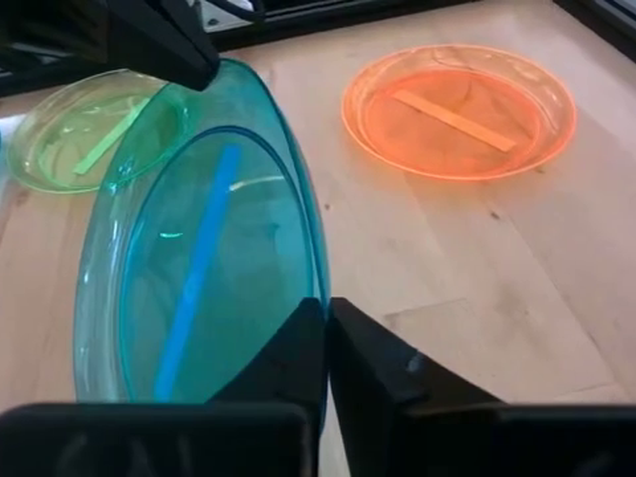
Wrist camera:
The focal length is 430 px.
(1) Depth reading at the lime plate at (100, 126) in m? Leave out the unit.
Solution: 0.346
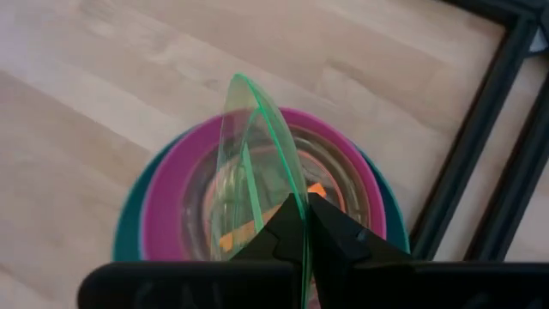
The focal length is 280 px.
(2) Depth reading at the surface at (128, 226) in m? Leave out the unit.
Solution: 0.241
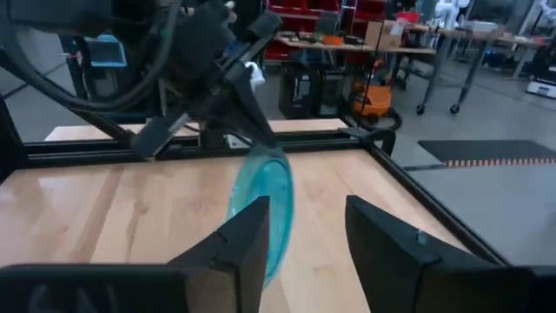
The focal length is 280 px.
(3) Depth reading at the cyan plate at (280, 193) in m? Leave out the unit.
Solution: 0.276
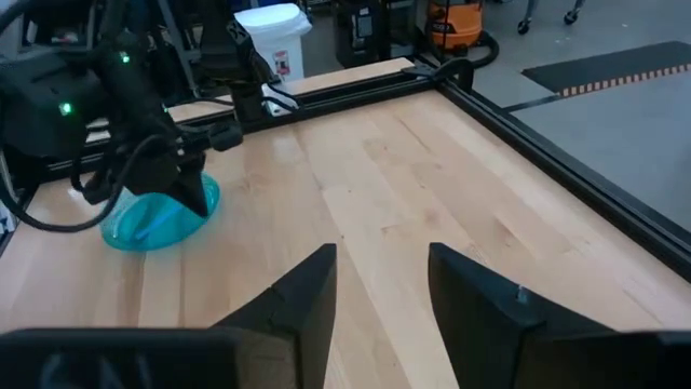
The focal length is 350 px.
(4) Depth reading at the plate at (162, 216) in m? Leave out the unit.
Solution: 0.449
